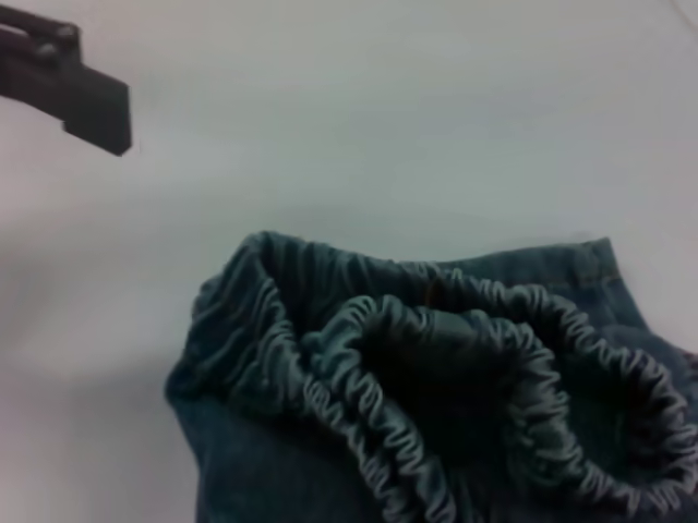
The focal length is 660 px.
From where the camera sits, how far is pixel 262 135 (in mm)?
324

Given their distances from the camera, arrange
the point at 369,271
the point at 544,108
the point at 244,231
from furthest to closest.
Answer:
the point at 544,108 > the point at 244,231 > the point at 369,271

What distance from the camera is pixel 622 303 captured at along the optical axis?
0.286 meters

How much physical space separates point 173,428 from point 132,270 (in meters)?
0.072

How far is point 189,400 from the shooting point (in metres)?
0.238

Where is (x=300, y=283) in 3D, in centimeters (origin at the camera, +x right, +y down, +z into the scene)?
(-2.1, 0.8, 24.3)

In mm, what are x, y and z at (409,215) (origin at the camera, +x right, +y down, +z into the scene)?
(25, -23, 308)

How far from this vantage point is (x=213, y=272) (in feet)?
0.924

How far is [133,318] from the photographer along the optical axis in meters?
0.269

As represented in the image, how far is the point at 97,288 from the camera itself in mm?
274

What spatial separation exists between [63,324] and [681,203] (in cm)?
28.8

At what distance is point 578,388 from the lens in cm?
24.9

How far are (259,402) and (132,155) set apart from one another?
0.145 metres

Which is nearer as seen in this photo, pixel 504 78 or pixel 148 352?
pixel 148 352

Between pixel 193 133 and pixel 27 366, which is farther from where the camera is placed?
pixel 193 133

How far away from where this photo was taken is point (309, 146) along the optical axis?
324mm

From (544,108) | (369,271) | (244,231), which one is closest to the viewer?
(369,271)

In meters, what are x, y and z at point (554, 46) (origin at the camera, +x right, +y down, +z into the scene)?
(0.113, -0.124, 0.379)

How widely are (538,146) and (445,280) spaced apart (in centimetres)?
13.2

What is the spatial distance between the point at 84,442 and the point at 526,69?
287 mm

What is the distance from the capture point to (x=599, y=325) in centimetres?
28.0

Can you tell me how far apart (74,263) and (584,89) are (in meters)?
0.273

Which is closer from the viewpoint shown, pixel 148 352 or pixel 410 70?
pixel 148 352
